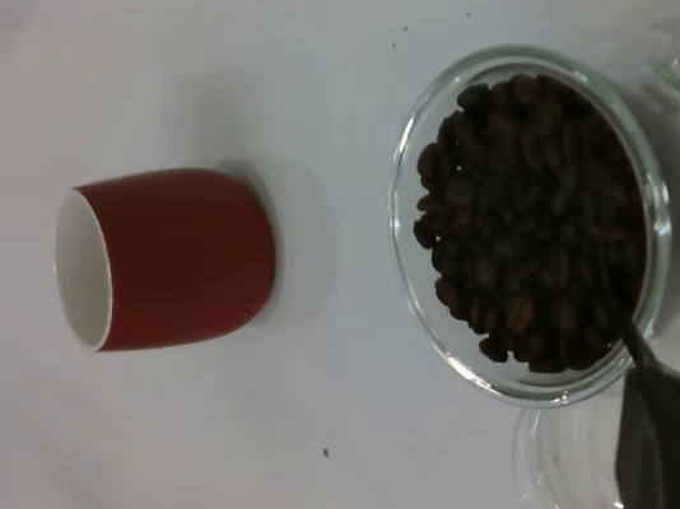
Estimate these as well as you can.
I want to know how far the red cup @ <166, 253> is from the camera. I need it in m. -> 0.365 m
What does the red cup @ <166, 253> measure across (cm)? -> 11.1 cm
